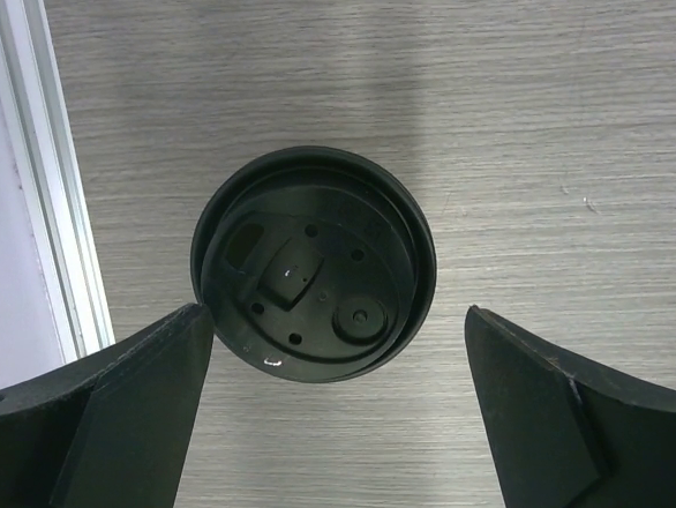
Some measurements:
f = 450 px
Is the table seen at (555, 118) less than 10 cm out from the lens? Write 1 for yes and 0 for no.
0
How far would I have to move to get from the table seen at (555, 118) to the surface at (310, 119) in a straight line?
distance from the table seen at (555, 118) to the surface at (310, 119) is roughly 12.4 cm
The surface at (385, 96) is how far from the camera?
The distance from the camera to the surface at (385, 96) is 22.8 cm.
